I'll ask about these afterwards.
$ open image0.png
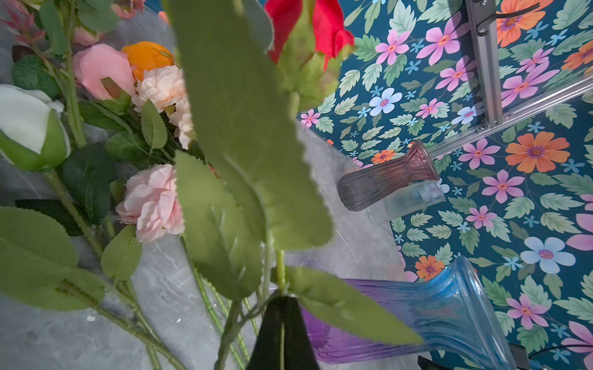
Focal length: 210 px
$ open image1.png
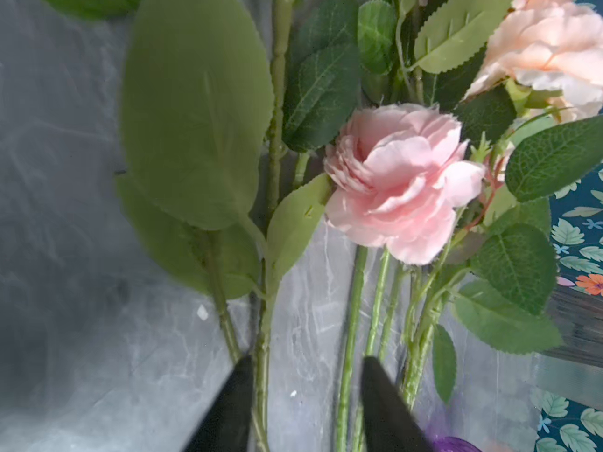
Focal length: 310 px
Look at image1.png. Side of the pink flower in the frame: right.
